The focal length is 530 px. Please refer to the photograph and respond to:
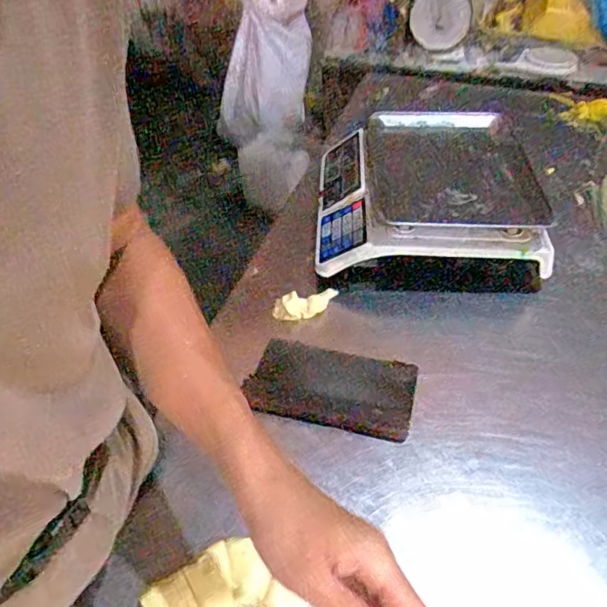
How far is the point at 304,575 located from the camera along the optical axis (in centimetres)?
30.4

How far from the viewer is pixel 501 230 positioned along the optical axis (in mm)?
703

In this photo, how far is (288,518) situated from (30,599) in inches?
7.74

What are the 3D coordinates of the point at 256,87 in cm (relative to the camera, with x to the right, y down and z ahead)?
(-19.6, -90.5, 221.3)

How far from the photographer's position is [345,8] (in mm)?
1653

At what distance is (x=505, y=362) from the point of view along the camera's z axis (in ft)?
2.24

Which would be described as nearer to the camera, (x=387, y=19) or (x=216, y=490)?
(x=216, y=490)

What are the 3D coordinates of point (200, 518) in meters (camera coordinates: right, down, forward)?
(-0.107, 0.223, 0.547)

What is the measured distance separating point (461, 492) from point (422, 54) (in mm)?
1375

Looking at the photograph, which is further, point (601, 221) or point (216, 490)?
point (601, 221)

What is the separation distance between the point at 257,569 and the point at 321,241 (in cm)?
45.0

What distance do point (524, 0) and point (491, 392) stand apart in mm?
1537

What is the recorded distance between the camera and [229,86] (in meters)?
2.28

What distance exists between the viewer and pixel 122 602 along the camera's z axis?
486 millimetres

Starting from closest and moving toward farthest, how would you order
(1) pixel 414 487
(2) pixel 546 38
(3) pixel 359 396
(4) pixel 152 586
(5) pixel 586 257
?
(4) pixel 152 586
(1) pixel 414 487
(3) pixel 359 396
(5) pixel 586 257
(2) pixel 546 38

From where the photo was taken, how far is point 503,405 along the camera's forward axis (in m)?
0.64

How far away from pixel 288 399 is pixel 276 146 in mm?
1678

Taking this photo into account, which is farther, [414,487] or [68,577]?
[414,487]

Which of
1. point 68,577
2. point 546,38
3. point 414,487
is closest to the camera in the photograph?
point 68,577

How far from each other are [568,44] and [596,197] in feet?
2.67

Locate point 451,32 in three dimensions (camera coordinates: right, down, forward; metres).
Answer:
(0.439, -0.801, 1.558)

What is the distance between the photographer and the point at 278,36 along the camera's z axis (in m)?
2.16

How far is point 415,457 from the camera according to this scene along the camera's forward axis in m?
0.58
